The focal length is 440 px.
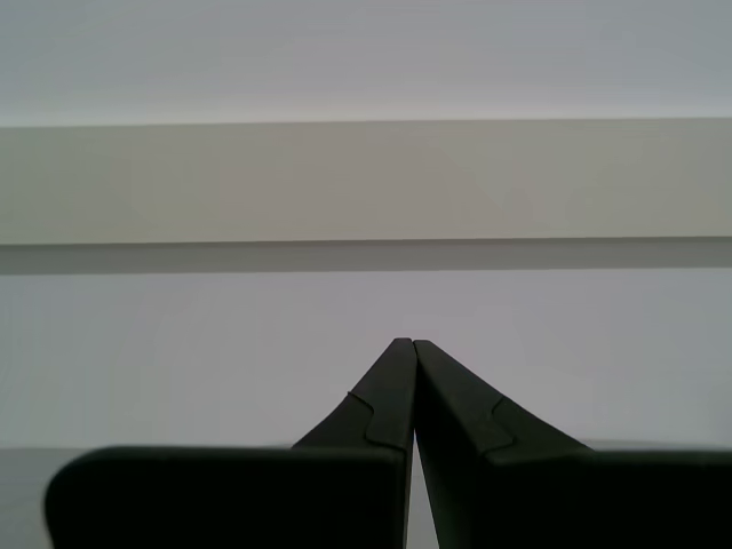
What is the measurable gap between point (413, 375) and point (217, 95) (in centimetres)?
36.1

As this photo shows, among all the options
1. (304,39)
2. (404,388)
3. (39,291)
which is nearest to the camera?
(404,388)

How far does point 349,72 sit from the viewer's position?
363 millimetres

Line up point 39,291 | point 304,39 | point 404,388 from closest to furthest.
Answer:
point 404,388 < point 304,39 < point 39,291

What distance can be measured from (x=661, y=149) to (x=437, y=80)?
0.196 meters

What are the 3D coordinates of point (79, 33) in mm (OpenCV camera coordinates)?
(-239, -198, 357)

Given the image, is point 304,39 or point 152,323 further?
point 152,323

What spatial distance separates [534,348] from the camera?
45.5cm

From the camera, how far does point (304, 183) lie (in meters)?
0.378

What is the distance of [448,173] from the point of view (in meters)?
0.375

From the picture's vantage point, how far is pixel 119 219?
0.391 meters

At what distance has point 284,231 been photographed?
0.396 meters

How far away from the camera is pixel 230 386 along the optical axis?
18.35 inches

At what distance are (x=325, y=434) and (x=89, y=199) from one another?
1.357 ft

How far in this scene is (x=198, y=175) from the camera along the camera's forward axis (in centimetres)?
37.6

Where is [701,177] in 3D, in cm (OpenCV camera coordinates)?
(28.1, -8.5, 37.5)

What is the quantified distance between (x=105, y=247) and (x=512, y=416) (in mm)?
459

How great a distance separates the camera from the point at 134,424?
0.478 meters

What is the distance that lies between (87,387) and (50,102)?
283mm

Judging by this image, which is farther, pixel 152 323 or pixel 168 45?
pixel 152 323

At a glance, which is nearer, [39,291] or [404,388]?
[404,388]

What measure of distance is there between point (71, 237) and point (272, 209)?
0.618 ft

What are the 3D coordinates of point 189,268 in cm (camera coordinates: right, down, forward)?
(-18.0, -0.8, 43.2)
